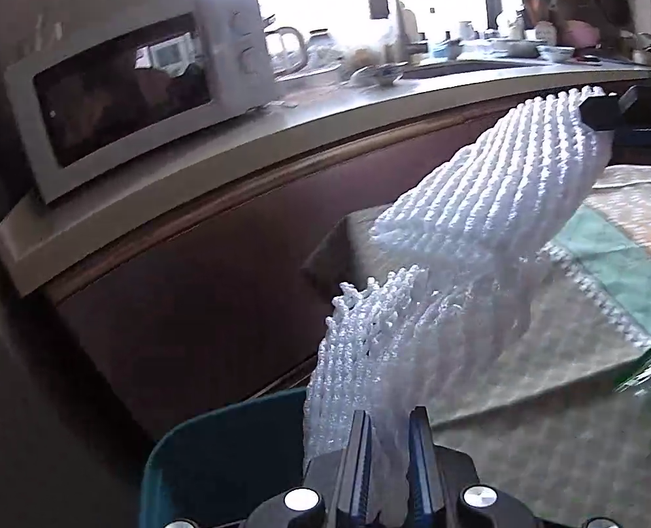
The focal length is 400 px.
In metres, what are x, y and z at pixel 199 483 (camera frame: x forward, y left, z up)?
(0.289, 0.112, -0.176)

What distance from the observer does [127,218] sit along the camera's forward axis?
0.434 m

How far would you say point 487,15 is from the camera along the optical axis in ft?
5.103

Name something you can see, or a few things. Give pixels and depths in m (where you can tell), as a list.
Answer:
- white microwave oven (141, 85): 0.556 m
- teal plastic trash bin (201, 464): 0.288 m
- long kitchen worktop (383, 113): 0.587 m
- white foam mesh fruit sleeve (383, 367)

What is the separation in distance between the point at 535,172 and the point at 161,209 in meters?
0.427

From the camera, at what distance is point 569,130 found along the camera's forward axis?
0.137m

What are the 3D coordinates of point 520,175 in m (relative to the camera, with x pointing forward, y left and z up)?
(0.130, -0.068, 0.034)

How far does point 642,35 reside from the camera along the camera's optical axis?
1.363 meters

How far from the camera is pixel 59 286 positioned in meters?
0.407

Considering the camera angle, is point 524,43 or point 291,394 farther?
point 524,43

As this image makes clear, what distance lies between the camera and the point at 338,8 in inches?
46.24

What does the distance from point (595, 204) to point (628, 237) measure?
0.072 m

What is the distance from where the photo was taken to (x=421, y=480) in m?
0.078

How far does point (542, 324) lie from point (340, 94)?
592 millimetres

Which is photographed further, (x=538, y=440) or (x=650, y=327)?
(x=650, y=327)

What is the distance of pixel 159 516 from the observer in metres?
0.238

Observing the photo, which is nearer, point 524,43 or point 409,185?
point 409,185

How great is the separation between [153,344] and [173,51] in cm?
45.0
